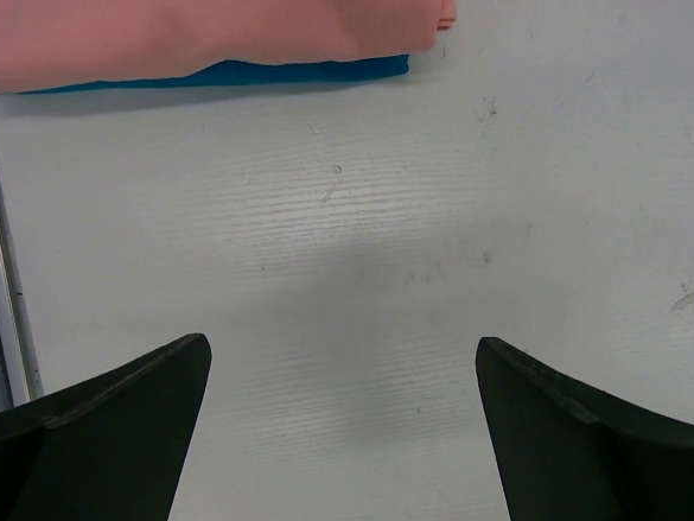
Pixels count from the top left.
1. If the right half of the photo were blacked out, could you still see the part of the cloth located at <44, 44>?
yes
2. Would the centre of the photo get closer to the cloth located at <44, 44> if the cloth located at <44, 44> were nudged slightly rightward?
yes
